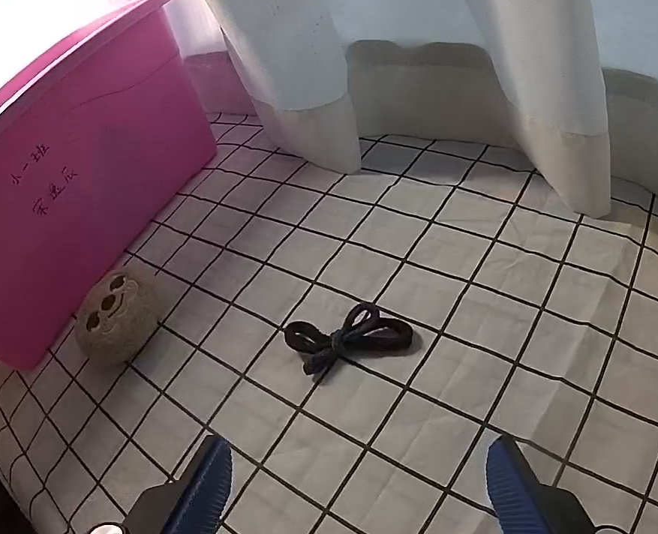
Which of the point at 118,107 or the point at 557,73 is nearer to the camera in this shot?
the point at 557,73

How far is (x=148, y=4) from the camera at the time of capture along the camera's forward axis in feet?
1.054

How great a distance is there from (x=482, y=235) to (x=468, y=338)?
80mm

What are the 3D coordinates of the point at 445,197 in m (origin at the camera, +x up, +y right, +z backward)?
(0.052, 0.084, -0.329)

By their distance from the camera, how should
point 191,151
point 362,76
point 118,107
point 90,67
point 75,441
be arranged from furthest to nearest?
1. point 191,151
2. point 362,76
3. point 118,107
4. point 90,67
5. point 75,441

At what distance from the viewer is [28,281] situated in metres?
0.325

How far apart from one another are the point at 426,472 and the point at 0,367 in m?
0.418

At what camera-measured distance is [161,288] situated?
35.9 centimetres

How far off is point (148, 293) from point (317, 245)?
12.7 cm

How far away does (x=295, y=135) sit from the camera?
14.96 inches

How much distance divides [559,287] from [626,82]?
6.07 inches

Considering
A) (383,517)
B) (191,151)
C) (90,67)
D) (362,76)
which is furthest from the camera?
(191,151)

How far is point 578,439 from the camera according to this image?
19.3 centimetres

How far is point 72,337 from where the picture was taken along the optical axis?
35.8cm

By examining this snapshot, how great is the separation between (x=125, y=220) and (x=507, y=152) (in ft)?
1.097

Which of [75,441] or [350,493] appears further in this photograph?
[75,441]

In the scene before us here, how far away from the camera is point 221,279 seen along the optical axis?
343 millimetres

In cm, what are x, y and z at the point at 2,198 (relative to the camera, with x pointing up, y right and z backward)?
(6.1, -24.5, -28.3)

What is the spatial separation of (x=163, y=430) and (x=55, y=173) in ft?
0.713

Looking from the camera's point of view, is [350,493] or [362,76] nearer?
[350,493]

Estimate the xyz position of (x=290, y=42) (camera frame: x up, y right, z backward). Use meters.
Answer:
(0.164, -0.029, -0.308)

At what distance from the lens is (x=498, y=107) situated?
32.7 centimetres

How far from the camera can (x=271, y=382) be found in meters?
0.270
